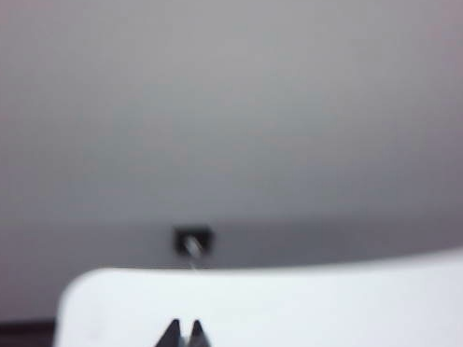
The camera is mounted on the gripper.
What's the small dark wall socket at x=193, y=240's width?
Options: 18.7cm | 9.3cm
9.3cm
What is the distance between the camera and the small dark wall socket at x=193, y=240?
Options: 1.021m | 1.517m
1.021m
